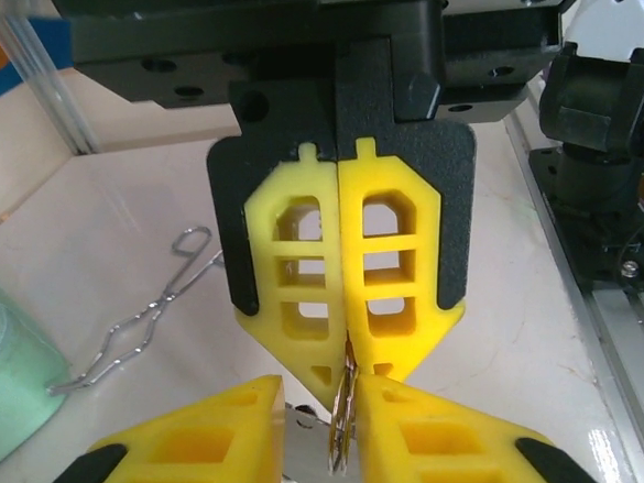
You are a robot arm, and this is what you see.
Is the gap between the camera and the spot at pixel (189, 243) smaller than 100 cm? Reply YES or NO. YES
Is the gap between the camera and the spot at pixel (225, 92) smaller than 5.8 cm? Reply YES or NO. NO
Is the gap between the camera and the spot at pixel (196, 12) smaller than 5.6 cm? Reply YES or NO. NO
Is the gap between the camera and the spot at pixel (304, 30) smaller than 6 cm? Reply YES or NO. NO
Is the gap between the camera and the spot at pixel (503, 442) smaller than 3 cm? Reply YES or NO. NO
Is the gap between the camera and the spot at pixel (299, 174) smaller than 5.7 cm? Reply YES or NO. NO
